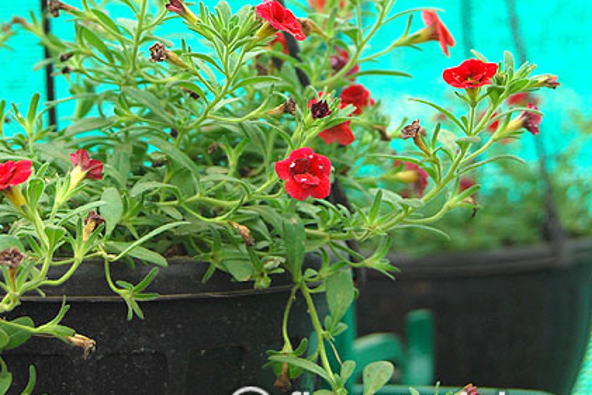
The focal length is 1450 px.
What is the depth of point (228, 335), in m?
0.668
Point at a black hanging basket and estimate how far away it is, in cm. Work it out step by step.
Position in the image: (495, 319)
Edges: (357, 308), (591, 328)
Size in the image = √((591 - 357)² + (328 - 308)²) = 235 px
Physical size ≈ 20.6 cm
Distance from the camera = focal length × physical size / size in the image = 1450 × 20.6 / 235 = 127.1 cm
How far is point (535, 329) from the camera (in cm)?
126.5
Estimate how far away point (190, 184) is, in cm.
68.6
